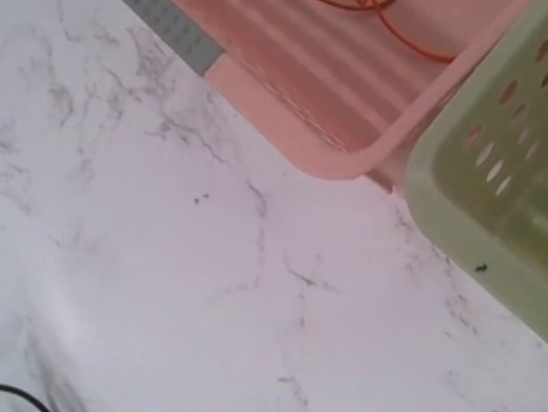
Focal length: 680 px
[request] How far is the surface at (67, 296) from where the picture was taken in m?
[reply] 0.321 m
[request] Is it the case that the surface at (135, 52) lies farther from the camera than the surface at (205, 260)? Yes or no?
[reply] yes
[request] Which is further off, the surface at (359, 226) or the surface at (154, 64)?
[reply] the surface at (154, 64)
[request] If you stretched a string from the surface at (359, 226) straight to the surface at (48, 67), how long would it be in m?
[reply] 0.202 m
